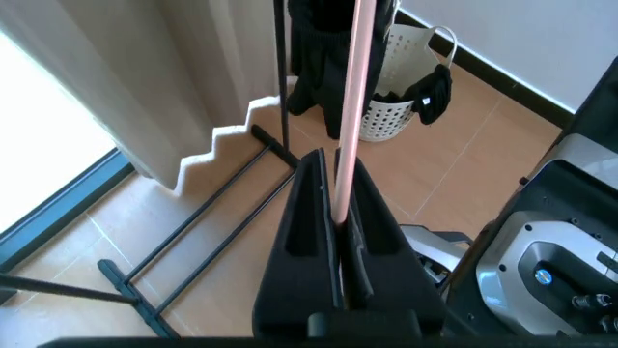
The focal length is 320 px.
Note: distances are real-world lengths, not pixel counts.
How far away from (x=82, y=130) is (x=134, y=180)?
0.258 meters

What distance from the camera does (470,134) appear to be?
1377 millimetres

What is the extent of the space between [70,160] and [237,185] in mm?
598

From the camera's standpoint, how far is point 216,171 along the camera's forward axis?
127.5 cm

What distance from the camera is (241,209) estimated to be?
47.71 inches

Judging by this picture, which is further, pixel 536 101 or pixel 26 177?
pixel 536 101

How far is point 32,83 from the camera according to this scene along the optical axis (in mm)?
867

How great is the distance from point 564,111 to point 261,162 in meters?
1.308

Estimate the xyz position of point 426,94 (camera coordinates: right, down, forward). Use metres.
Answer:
(0.404, -0.271, 1.056)

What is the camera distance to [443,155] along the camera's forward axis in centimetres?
133.4

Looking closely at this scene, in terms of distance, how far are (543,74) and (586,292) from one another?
1.315 metres

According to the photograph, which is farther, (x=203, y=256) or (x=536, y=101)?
(x=536, y=101)

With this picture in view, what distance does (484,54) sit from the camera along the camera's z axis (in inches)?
56.51

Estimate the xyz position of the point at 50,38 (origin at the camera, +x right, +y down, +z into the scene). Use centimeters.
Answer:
(-48.9, -26.1, 59.6)

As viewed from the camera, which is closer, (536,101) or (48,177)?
(48,177)

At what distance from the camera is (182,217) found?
3.906 ft

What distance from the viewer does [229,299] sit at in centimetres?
107.8

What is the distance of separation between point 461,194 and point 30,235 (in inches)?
63.49

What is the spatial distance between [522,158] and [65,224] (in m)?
1.849

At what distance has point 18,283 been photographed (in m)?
0.603

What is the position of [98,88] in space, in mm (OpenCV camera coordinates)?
(-490, -204, 737)
